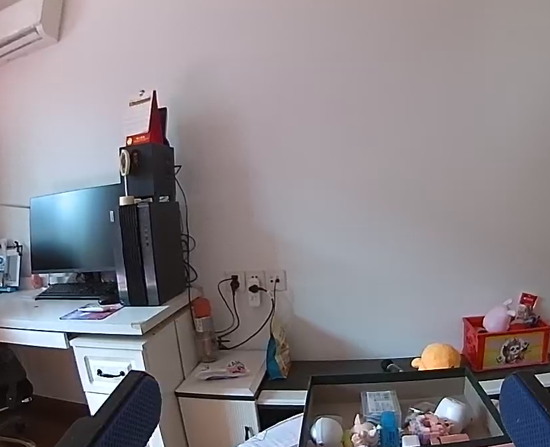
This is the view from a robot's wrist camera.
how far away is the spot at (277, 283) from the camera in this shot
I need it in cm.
~166.7 cm
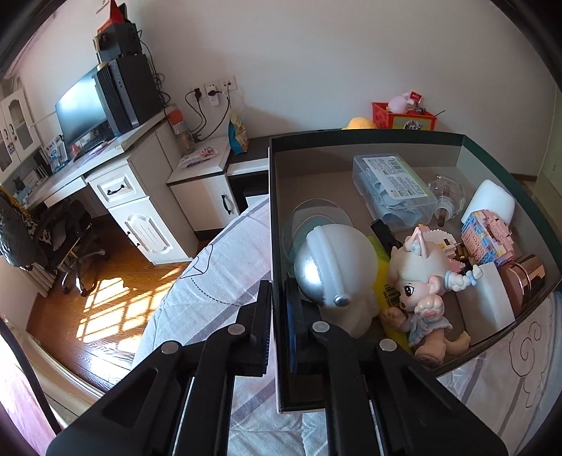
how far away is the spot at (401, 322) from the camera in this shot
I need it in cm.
~9.9 cm
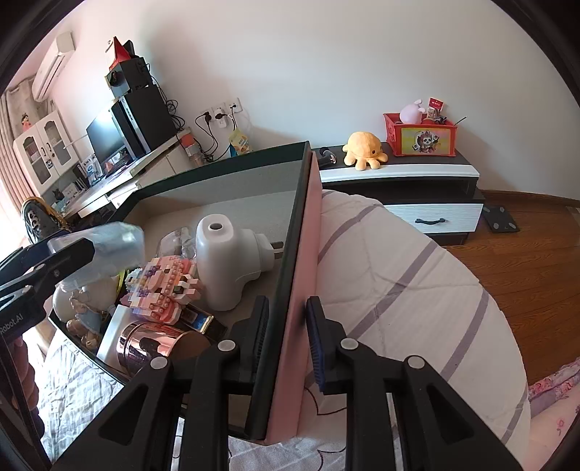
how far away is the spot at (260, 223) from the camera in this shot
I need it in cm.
~22.3 cm
